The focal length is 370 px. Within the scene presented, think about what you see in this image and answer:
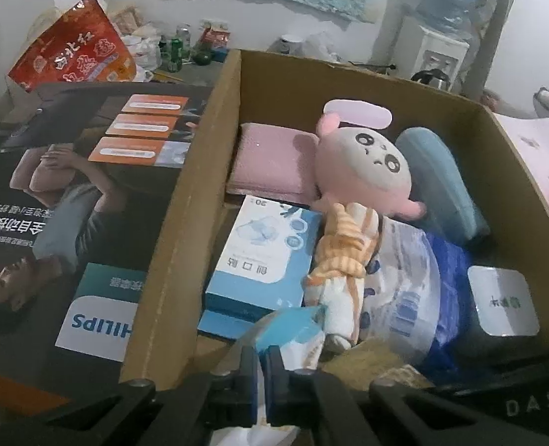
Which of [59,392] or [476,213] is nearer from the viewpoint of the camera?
[59,392]

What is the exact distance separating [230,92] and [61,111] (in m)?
0.40

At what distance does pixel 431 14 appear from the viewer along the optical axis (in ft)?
4.78

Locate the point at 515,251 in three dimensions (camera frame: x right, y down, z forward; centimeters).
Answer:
(21.5, 1.8, 28.3)

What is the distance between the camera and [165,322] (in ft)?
0.54

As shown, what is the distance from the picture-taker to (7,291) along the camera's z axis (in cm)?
31.3

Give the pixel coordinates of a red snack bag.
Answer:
(77, 49)

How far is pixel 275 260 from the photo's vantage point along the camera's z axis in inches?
11.47

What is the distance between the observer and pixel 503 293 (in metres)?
0.25

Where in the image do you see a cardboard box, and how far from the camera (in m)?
(180, 208), 0.197 m

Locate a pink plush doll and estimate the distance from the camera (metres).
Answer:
(364,163), 0.316 metres

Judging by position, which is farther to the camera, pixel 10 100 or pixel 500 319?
pixel 10 100

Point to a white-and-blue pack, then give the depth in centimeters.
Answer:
[415, 277], 26.9 centimeters

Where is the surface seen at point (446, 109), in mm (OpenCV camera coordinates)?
(193, -134, 377)

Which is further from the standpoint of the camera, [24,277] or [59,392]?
[24,277]

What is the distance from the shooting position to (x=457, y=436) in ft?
0.20

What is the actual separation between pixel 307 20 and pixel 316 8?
0.250 ft

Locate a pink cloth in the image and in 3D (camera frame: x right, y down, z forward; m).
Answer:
(271, 158), at (-0.003, -0.064, 0.365)

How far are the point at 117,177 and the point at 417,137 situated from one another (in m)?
0.35

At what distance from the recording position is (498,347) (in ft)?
0.77

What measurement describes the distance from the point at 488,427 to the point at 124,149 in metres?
0.51

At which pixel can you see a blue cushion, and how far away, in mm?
(439,178), 335 mm

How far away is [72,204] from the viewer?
1.319 ft
